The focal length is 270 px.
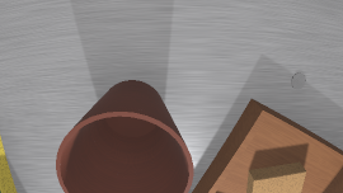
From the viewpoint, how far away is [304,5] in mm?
243

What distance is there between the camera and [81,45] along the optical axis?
0.793 feet

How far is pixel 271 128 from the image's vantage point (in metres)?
0.285

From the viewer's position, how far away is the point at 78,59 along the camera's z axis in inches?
9.68

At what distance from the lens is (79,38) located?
23.9 centimetres

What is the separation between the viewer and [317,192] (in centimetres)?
32.7
